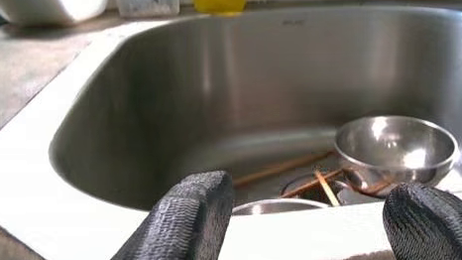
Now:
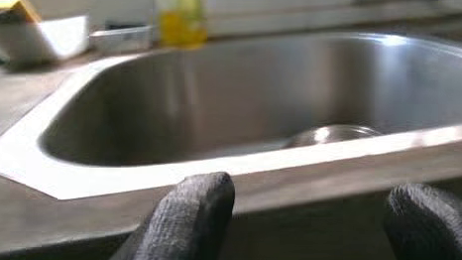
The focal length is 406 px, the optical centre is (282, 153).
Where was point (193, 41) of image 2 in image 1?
[231, 6]
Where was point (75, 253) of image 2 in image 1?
out of view
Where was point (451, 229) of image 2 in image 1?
on the gripper
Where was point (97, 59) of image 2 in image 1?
[117, 24]
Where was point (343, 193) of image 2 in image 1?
out of view
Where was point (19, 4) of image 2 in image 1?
out of view
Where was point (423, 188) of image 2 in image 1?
on the gripper
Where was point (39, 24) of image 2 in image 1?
out of view
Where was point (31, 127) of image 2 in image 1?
[33, 123]
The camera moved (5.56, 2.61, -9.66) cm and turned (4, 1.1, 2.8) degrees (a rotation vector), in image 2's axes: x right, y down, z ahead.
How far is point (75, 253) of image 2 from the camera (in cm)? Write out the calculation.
In image 1: out of view, so can't triangulate
Depth by eye ~ 16.9 cm
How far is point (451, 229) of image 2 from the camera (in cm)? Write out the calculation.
In image 1: it moves with the camera, so can't triangulate
Depth by eye ~ 7.5 cm
